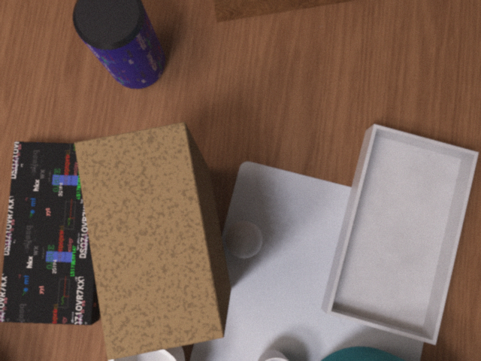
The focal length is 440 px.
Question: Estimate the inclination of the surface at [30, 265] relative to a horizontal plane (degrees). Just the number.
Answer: 0

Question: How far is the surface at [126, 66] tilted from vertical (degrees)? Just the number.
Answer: 0

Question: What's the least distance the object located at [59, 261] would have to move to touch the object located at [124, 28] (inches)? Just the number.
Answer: 2.9

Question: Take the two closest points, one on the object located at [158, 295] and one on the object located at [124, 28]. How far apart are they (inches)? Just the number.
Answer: 4.2

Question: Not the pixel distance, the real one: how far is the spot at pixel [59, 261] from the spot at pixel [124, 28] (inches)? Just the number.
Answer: 9.8

